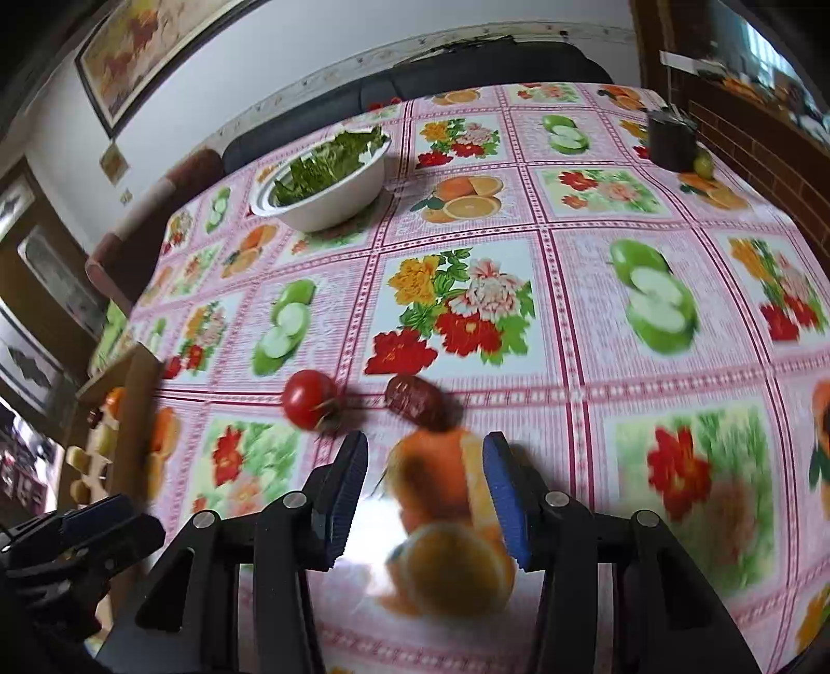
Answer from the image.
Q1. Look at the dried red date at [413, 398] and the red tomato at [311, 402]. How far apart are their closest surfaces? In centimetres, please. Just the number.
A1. 2

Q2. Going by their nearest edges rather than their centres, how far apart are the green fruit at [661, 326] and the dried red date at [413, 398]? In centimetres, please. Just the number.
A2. 11

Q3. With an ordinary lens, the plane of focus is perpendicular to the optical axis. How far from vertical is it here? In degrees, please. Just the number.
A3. 50

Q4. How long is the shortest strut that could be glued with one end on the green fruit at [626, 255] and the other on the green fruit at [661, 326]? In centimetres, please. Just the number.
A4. 1

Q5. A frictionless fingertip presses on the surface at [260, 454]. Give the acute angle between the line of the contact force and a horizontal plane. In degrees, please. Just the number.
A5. 90

